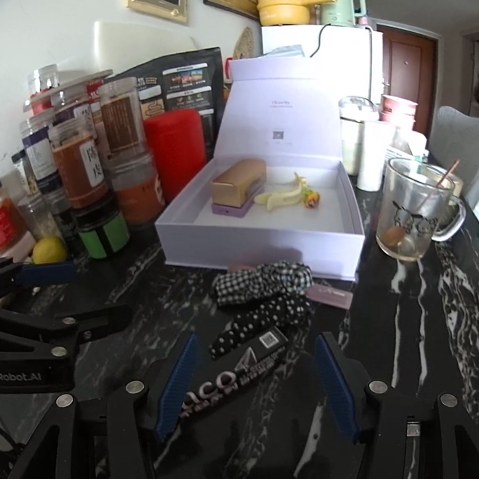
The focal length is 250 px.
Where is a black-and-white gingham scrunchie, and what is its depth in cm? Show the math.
Position in the image: (265, 280)
Edges: (212, 290), (311, 273)
Size in the image = sqrt((311 - 212)^2 + (290 - 273)^2) = 100 px
Real size ≈ 9.5 cm
Depth = focal length * real size / size in the image = 250 * 9.5 / 100 = 23.8 cm
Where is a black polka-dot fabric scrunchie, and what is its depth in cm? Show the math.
Position in the image: (286, 312)
Edges: (209, 348), (309, 303)
Size in the image = sqrt((309 - 209)^2 + (348 - 303)^2) = 110 px
Real size ≈ 9.4 cm
Depth = focal length * real size / size in the image = 250 * 9.4 / 110 = 21.4 cm
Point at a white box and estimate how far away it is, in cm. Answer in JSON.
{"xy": [281, 116], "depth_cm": 40.7}
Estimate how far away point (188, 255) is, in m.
0.283
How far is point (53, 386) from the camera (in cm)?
7.4
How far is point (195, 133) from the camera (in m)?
0.351
